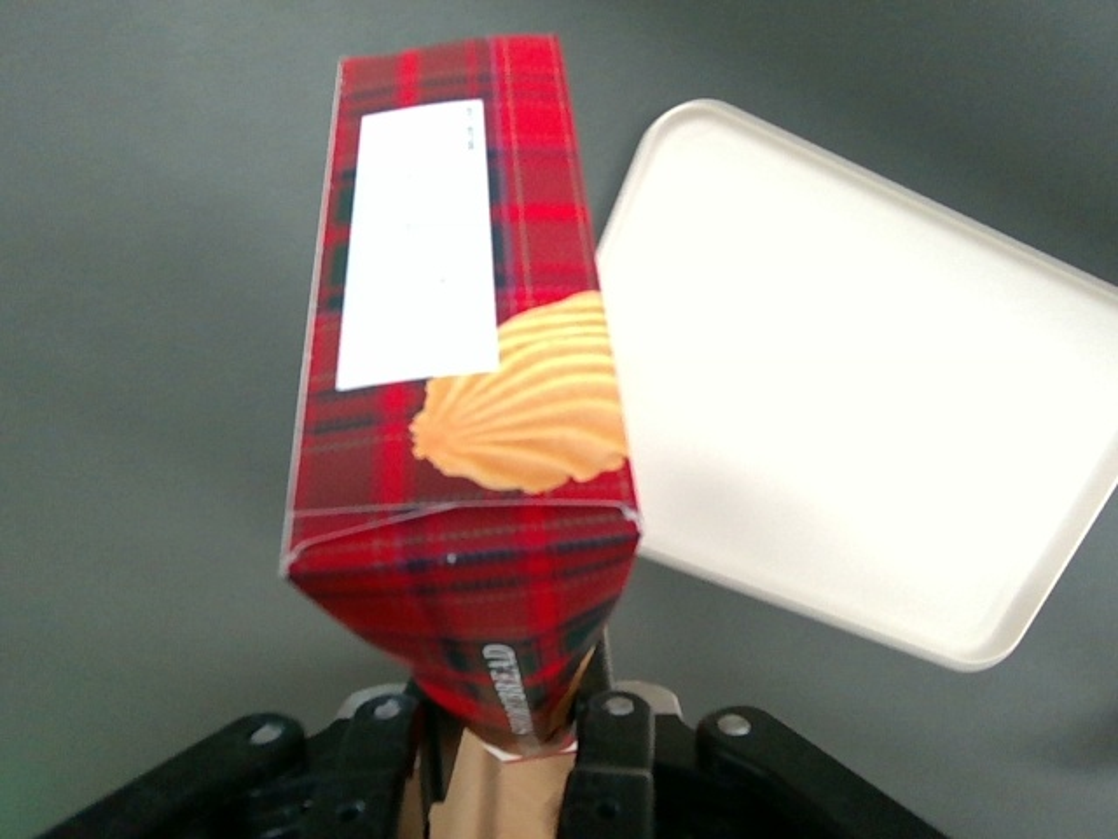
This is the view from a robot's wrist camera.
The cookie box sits 3 inches from the camera.
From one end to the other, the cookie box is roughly 4 inches.
